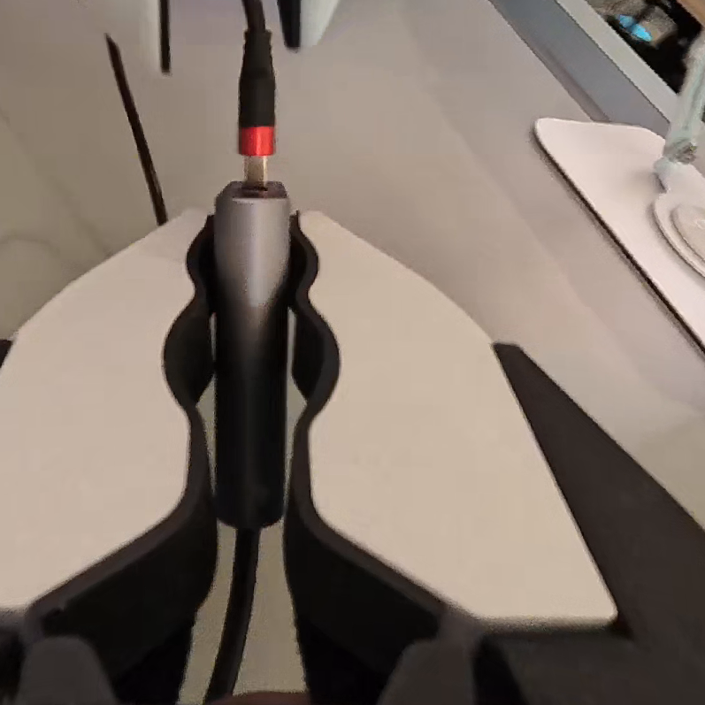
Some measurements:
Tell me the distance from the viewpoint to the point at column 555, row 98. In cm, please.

51.6cm

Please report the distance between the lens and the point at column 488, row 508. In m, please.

0.078m

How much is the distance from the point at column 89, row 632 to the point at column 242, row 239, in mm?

57mm

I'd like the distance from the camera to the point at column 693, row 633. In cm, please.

7.0cm

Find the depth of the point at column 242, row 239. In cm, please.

10.3cm

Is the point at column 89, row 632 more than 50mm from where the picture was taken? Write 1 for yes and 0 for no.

1

